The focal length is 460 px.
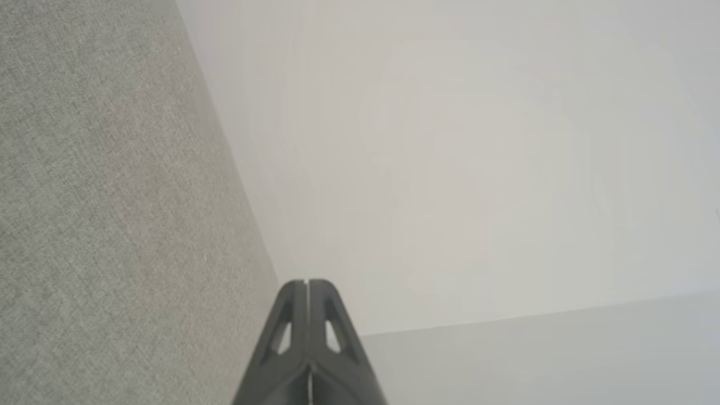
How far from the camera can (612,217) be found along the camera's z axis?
2.193ft

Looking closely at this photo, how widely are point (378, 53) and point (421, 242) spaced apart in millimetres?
306

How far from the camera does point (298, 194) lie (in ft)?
2.333

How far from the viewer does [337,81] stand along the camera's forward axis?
61.1 cm

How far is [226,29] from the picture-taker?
22.72 inches

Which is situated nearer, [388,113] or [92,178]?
[92,178]

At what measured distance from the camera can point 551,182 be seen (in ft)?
2.138

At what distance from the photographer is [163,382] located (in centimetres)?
23.2

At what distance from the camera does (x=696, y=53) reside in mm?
526

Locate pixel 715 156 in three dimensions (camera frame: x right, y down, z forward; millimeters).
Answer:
(436, -57, 595)

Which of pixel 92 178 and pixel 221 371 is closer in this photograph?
pixel 92 178

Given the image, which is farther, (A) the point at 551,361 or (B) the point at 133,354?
(A) the point at 551,361

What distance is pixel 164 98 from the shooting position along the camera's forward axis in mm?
292

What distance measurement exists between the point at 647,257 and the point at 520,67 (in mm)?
356

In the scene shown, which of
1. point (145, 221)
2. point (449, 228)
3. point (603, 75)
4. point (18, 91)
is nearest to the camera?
point (18, 91)

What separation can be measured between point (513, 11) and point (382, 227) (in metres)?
0.351

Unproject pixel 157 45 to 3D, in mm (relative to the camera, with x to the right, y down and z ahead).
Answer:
(-137, -107, 298)

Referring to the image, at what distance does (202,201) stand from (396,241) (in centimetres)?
46.7

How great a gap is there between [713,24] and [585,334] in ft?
1.659

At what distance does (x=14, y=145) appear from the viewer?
0.541 feet

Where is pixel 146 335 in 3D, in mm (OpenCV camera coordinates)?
(-110, 69, 224)

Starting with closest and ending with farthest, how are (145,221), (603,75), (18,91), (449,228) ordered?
(18,91) → (145,221) → (603,75) → (449,228)

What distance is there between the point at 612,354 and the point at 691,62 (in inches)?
20.23
